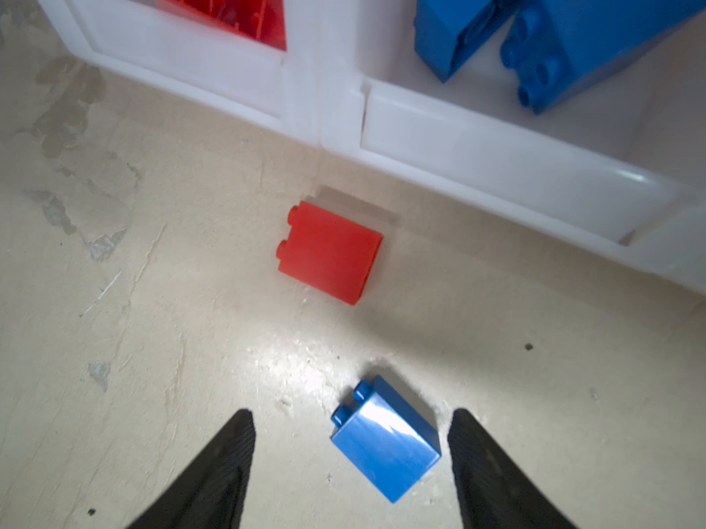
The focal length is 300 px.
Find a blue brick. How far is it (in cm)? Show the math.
Position in the image: (388, 439)
Edge pixels: (354, 406), (422, 475)
Span in pixels = √((422 - 354)² + (475 - 406)²) = 97 px
Physical span ≈ 4.0 cm
Depth = focal length · physical span / span in pixels = 300 · 4.0 / 97 = 12.4 cm
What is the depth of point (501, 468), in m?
0.069
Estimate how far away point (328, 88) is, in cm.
9.3
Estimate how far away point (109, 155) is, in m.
0.167
